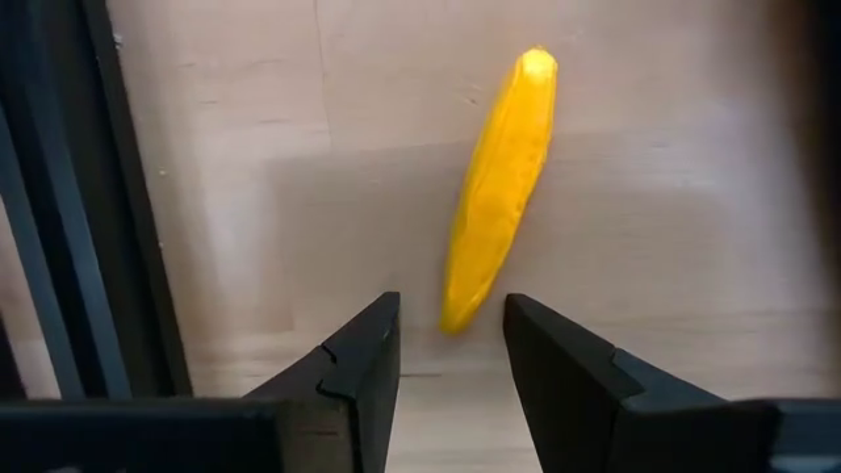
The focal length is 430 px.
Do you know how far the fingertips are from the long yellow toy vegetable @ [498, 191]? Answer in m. ~0.03 m
